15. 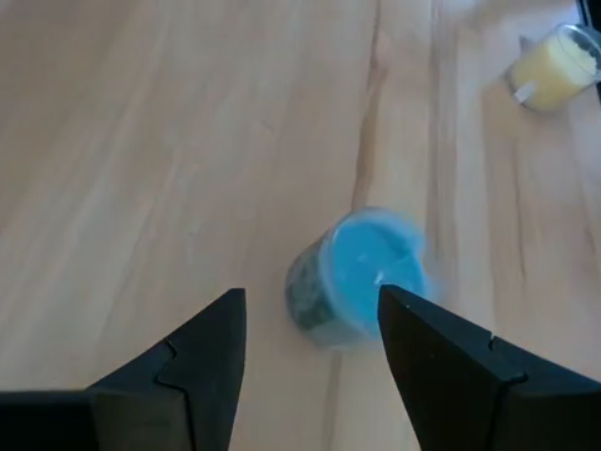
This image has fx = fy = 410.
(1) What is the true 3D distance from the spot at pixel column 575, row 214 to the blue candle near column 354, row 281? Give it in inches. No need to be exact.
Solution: 9 in
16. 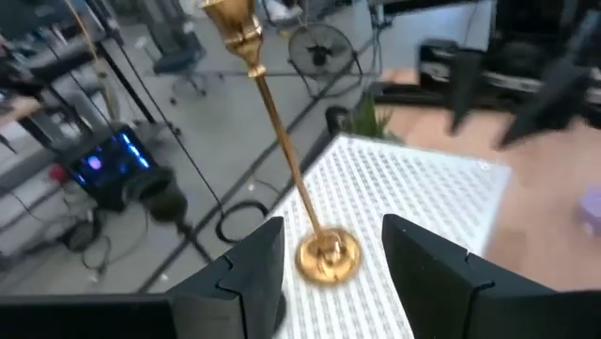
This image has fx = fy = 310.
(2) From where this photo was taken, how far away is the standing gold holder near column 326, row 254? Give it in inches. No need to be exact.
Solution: 12 in
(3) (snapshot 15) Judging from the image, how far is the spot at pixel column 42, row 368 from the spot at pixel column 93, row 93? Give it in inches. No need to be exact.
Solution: 5 in
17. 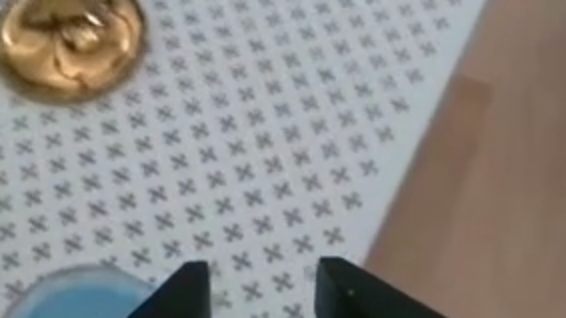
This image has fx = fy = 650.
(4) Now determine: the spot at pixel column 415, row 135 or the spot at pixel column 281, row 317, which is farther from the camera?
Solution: The spot at pixel column 415, row 135
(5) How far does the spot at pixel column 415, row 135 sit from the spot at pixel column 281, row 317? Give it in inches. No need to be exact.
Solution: 4 in
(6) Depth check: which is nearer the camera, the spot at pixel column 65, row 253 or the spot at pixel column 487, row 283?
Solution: The spot at pixel column 65, row 253
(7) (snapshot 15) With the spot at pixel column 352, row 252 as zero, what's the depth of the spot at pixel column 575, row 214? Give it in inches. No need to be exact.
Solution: 6 in
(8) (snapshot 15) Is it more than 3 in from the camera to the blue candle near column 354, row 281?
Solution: Yes
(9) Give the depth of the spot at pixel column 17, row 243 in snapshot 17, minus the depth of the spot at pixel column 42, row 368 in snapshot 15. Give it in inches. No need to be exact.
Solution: 3 in
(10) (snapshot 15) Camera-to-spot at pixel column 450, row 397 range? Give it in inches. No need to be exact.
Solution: 3 in
